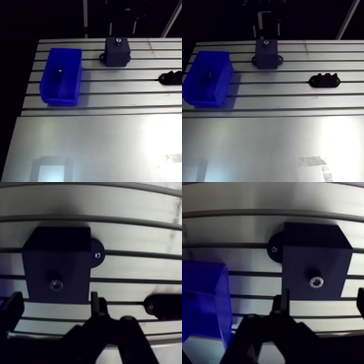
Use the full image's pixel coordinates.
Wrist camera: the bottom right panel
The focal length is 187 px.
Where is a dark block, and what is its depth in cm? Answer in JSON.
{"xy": [315, 262], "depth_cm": 19.6}
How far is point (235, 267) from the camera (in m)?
0.281
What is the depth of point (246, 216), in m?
0.233
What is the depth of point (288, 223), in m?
0.235
